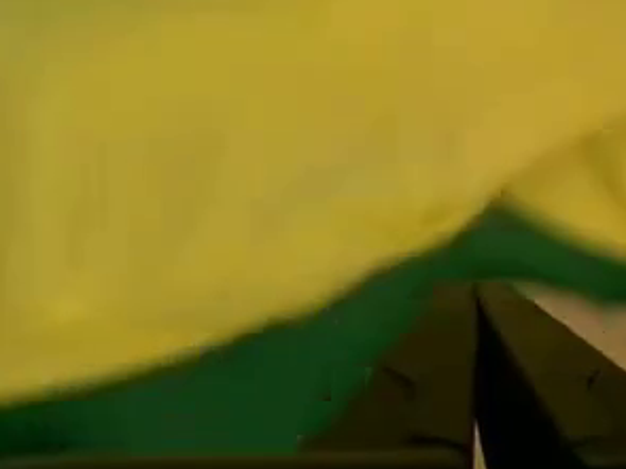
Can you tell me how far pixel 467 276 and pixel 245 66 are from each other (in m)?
0.083

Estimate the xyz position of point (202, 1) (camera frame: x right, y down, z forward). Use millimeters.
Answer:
(-25, -54, 162)

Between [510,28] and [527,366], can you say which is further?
[510,28]

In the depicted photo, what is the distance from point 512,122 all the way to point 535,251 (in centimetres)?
4.1

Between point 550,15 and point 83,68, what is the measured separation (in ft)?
0.376

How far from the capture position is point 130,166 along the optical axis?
0.170m

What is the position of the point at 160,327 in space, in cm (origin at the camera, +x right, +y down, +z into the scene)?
(-3.7, 2.3, 17.9)

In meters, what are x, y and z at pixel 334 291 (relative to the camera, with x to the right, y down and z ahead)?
(0.006, 0.015, 0.183)

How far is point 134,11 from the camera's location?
0.160 metres

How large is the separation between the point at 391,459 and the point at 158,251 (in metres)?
0.142

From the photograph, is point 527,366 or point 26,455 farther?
point 26,455

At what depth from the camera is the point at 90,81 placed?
0.531 feet

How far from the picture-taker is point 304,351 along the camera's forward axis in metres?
0.191

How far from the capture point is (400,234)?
17.8 centimetres

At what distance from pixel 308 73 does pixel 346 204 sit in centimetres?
3.4

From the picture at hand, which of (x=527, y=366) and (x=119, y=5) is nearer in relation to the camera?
(x=527, y=366)

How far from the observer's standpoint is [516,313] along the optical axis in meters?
0.088

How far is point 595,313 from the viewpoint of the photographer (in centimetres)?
19.1

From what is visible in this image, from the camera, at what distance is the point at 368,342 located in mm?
193

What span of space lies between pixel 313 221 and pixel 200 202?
0.093 feet

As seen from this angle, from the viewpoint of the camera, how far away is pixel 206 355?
0.186m
